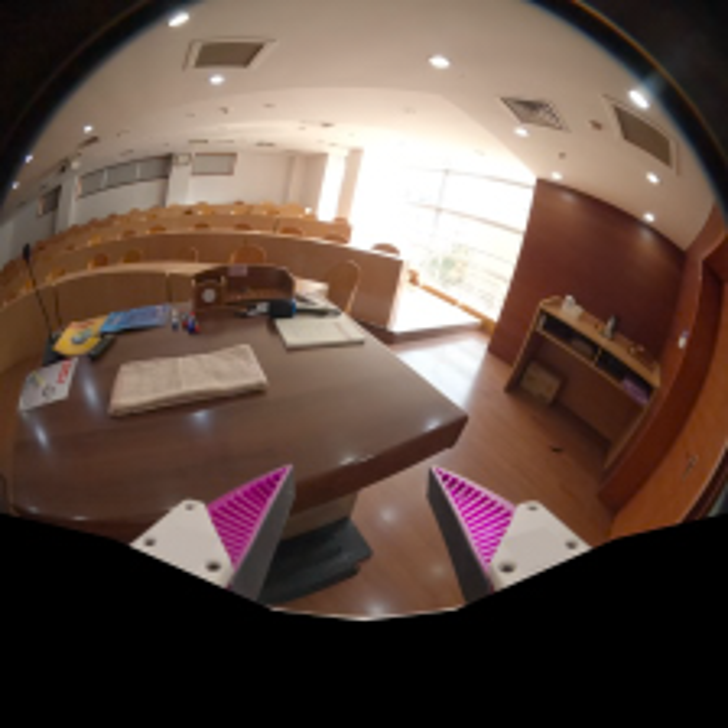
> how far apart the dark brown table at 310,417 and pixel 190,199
7.323 metres
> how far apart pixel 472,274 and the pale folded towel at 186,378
4.724 metres
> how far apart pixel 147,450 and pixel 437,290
5.172 metres
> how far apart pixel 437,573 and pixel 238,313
1.486 metres
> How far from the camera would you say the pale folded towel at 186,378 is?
0.554 metres
